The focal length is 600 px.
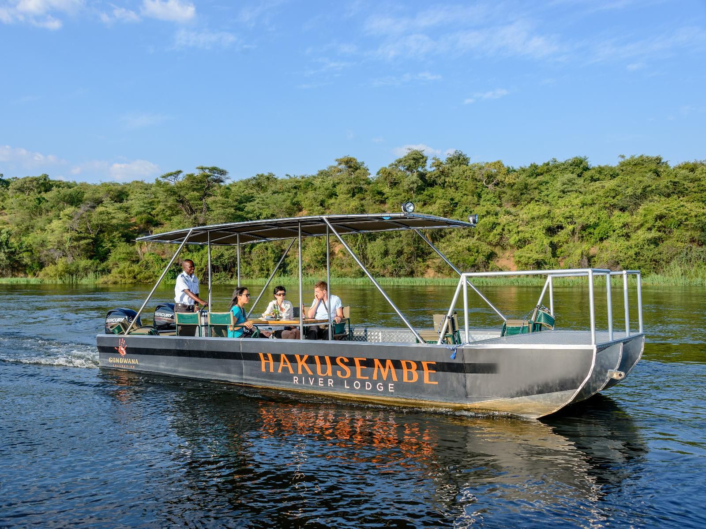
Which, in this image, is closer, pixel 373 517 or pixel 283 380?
pixel 373 517

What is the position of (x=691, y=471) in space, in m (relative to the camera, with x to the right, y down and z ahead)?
(3.21, 1.96, 5.67)

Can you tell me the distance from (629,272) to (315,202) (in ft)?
216

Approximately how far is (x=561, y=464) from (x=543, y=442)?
0.70 meters

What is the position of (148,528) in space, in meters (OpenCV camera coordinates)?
(-1.62, 2.09, 4.73)

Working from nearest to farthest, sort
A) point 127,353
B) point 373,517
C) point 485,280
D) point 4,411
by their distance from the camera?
point 373,517
point 4,411
point 127,353
point 485,280

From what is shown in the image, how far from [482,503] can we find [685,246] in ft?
159

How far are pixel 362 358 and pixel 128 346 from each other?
4.94 m

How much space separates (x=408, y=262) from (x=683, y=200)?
958 inches

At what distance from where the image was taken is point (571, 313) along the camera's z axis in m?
20.2

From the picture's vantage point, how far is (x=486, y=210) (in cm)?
6025

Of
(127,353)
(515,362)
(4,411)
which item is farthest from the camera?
(127,353)

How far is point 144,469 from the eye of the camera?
599cm

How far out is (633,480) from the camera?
5.53 meters

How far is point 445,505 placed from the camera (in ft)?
16.6

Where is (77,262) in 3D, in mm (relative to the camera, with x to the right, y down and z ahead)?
(-28090, -158, 61031)

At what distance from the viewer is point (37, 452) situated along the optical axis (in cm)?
648

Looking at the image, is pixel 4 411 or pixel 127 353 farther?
pixel 127 353

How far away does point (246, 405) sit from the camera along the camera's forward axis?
850cm

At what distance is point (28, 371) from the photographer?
11422 millimetres

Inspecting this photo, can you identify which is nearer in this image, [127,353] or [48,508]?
[48,508]

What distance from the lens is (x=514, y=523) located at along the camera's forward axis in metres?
4.72

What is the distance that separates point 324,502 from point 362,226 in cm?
545
